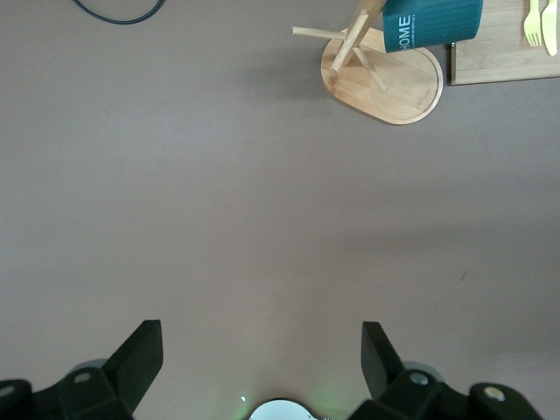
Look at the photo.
Input: Compute the x-y correction (end-effector frame, no approach) needed to point the gripper at the teal cup at x=415, y=24. [cm]
Output: 15.4 cm to the right and 25.0 cm up.
Input: How far is the teal cup at x=415, y=24 beyond where the jaws currently end, along the gripper axis? [cm]
Output: 22.5 cm.
